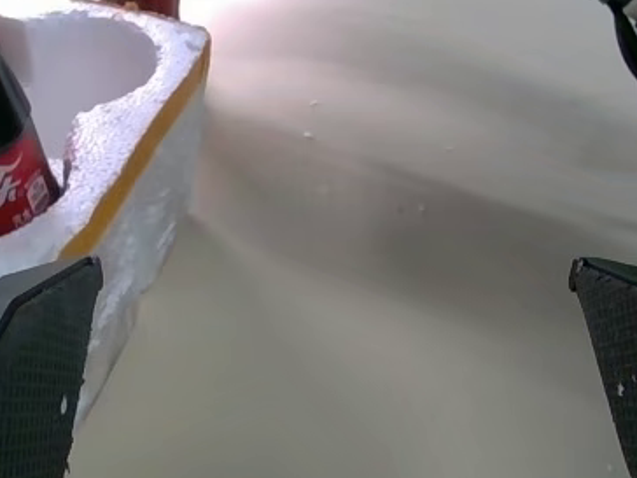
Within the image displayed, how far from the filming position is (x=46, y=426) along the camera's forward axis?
0.259 ft

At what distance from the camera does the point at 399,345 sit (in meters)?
0.304

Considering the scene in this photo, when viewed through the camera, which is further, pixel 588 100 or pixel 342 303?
pixel 588 100

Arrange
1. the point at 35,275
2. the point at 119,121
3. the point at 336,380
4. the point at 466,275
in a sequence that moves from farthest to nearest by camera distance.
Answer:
the point at 466,275, the point at 336,380, the point at 119,121, the point at 35,275

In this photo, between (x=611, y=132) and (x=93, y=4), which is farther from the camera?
(x=611, y=132)

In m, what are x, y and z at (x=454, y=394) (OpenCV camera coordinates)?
(0.056, 0.064, 0.289)

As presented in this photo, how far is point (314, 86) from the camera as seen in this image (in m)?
0.441

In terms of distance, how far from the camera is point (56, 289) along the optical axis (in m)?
0.084

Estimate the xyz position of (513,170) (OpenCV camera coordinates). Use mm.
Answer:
(113, -40, 406)

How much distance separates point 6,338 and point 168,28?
0.777ft

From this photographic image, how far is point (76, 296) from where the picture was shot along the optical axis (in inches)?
3.56

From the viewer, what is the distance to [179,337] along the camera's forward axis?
28.9cm

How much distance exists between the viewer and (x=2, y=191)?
0.200 m

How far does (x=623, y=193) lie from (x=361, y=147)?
153 mm

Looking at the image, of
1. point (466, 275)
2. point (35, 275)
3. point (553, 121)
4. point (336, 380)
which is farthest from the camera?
point (553, 121)

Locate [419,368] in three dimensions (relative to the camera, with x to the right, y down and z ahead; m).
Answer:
(0.042, 0.055, 0.296)

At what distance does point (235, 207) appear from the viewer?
35.1 cm

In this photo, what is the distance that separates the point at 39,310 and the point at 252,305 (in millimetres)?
231

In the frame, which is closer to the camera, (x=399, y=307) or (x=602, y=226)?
(x=399, y=307)

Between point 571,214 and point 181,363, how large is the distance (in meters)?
0.230

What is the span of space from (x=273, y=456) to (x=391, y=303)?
0.095m

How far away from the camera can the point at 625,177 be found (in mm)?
417

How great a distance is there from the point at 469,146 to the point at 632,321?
0.338 meters
